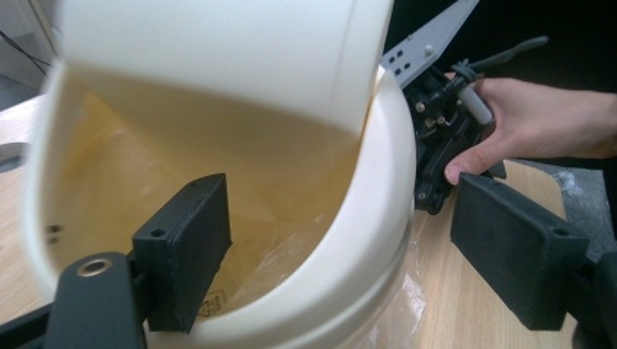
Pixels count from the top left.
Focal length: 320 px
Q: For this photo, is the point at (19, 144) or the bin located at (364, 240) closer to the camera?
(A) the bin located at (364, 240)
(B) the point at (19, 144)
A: A
